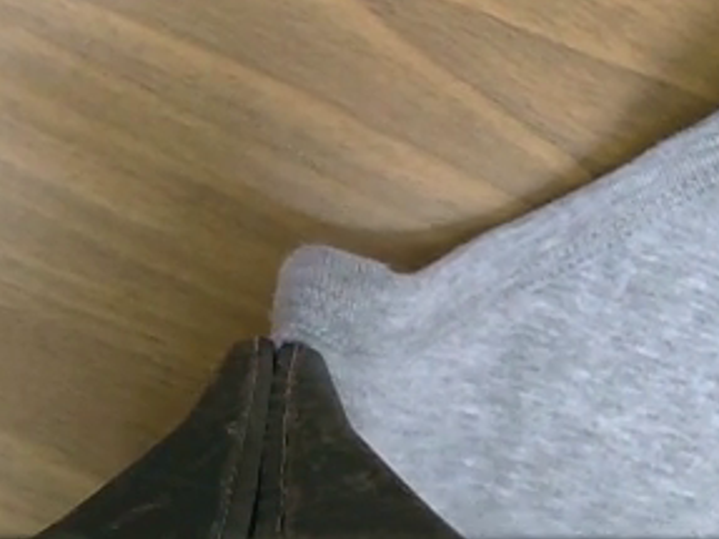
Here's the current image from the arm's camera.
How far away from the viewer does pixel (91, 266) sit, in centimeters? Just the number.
18.4
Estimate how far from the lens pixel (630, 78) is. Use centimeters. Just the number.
20.4
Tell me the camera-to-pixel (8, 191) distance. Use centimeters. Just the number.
17.9
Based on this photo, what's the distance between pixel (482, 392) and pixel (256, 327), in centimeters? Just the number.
4.9
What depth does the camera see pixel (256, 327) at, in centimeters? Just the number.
19.3
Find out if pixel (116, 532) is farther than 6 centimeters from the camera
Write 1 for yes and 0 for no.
1
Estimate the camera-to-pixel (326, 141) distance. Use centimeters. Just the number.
19.1
